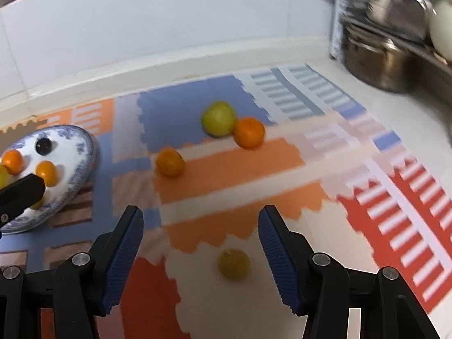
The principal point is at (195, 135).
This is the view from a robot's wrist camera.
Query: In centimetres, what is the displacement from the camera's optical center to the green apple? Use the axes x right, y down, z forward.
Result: [2.2, -3.0, 31.9]
